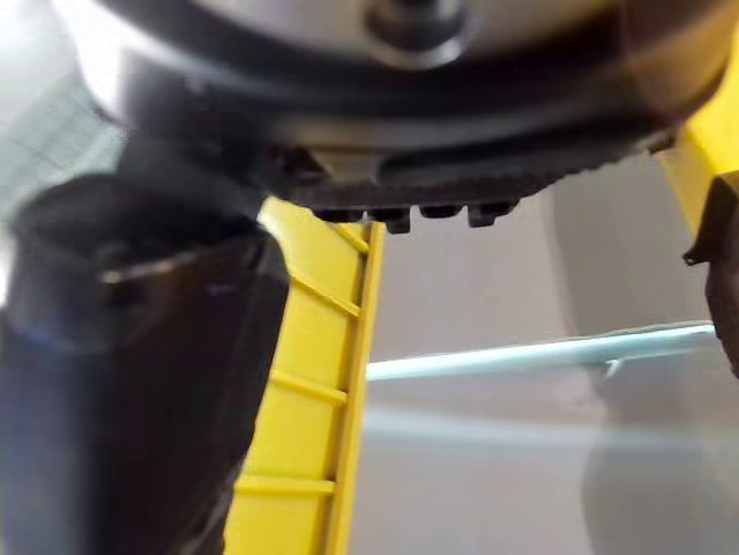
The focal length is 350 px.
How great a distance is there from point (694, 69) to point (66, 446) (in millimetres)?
93

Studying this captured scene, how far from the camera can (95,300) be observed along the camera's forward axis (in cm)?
3.8

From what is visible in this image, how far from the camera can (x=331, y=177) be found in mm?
55

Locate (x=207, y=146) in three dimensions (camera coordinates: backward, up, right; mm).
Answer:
(-51, 20, -25)

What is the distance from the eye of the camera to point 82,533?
1.69 inches

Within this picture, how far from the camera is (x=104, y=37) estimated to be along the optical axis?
0.042m

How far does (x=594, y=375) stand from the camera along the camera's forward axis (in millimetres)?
927

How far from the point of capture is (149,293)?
1.65 inches

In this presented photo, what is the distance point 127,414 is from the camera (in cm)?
4.2

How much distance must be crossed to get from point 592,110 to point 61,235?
6.5 centimetres

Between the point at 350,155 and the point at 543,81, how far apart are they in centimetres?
2.7

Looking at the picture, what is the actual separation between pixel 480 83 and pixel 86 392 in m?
0.060

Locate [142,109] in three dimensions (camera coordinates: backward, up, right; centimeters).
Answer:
(-4.7, 2.4, -3.2)

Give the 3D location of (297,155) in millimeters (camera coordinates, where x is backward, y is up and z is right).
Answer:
(-54, 20, -12)

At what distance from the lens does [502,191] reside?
0.203ft

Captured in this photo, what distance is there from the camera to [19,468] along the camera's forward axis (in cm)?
4.1

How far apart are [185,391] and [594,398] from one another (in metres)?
1.077
